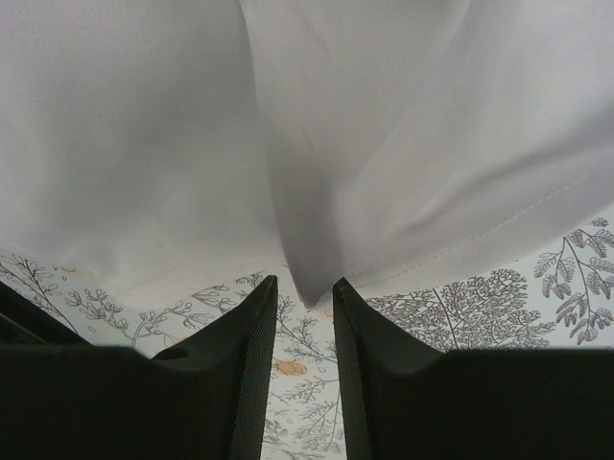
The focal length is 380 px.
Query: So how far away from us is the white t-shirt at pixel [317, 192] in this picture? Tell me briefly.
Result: About 5.8 inches.
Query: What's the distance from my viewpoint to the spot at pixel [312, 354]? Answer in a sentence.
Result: I'd estimate 9.2 inches.
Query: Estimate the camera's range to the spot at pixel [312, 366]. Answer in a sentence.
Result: The spot at pixel [312, 366] sits about 9.6 inches away.
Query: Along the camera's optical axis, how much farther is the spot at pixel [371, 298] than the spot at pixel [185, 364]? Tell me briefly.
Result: Just about 4.9 inches.
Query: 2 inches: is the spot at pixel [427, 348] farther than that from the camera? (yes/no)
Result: yes
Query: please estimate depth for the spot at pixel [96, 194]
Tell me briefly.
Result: 6.0 inches or so.
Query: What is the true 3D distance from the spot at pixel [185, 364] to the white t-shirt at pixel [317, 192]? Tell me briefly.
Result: Estimated: 3.7 inches.
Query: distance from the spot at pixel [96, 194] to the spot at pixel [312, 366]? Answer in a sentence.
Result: I'd say 6.4 inches.
